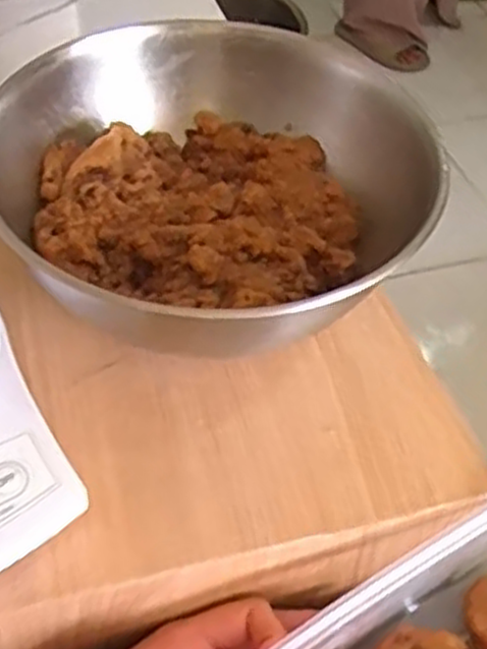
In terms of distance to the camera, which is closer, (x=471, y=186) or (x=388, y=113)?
(x=388, y=113)

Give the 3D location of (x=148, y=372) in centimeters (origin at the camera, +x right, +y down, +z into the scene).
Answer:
(-4.7, 2.4, 39.4)

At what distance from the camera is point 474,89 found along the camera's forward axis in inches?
74.28

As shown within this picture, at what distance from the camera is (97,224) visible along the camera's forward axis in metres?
0.40

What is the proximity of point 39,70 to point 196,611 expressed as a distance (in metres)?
0.28

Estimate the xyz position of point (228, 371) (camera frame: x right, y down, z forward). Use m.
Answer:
(-0.008, 0.023, 0.394)

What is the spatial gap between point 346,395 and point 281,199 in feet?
0.36

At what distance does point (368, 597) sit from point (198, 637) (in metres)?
0.08

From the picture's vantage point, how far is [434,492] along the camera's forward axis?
366 mm

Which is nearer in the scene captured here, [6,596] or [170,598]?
[6,596]

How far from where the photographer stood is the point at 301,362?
1.318ft

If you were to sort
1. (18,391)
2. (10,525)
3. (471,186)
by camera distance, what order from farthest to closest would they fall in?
(471,186) → (18,391) → (10,525)

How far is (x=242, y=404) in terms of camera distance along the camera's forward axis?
1.271 ft

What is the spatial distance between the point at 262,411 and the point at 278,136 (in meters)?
0.17

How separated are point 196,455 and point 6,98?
0.669ft

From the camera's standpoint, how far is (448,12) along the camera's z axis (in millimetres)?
1849

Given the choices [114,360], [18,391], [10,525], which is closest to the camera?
[10,525]

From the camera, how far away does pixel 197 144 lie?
1.516 feet

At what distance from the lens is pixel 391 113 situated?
384 millimetres

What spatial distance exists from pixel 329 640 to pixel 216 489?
0.261 ft

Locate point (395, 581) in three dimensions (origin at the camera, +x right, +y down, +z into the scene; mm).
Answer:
(65, 111, 353)

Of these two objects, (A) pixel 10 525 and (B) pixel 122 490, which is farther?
(B) pixel 122 490

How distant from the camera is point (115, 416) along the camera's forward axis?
0.38 metres
